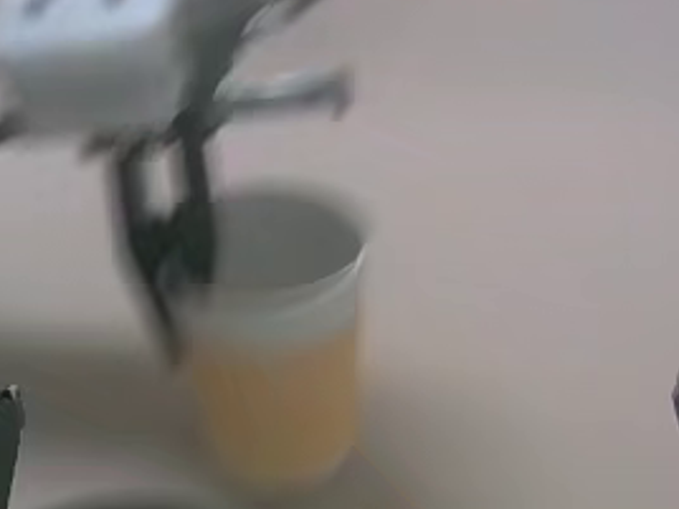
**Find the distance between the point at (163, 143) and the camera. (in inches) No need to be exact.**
12 inches

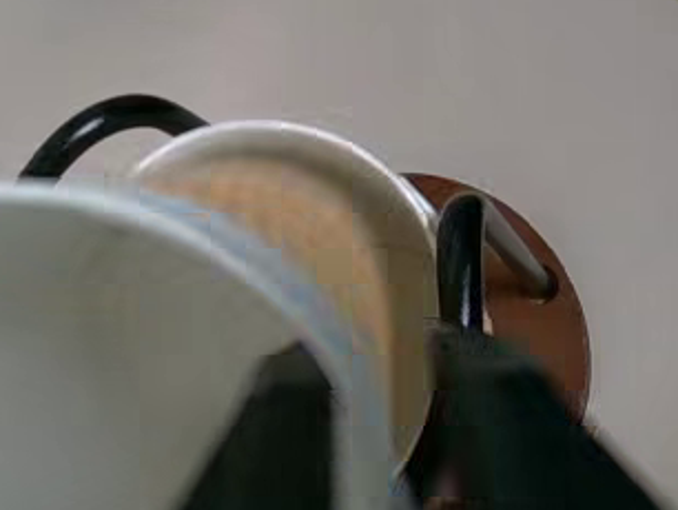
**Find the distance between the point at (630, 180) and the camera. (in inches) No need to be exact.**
10 inches

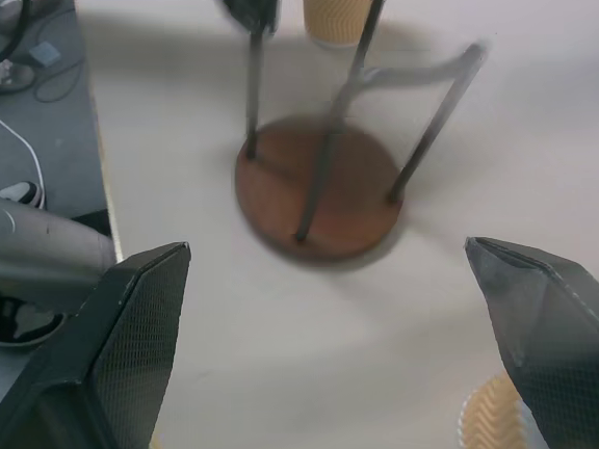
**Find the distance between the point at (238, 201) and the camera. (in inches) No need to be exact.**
10 inches

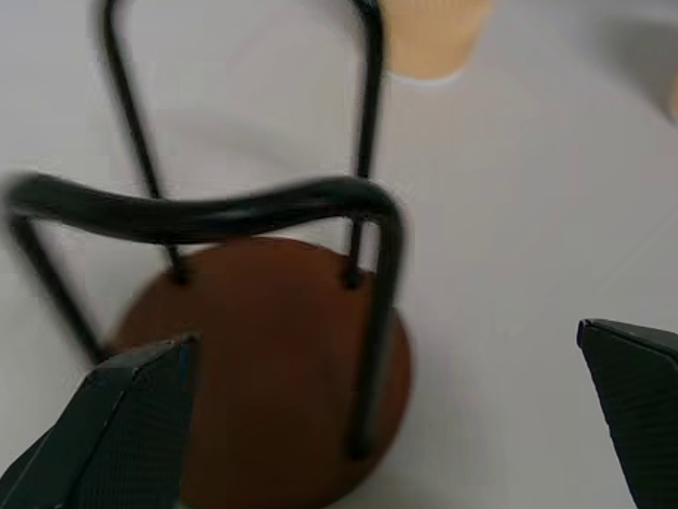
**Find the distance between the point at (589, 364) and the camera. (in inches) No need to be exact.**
4 inches

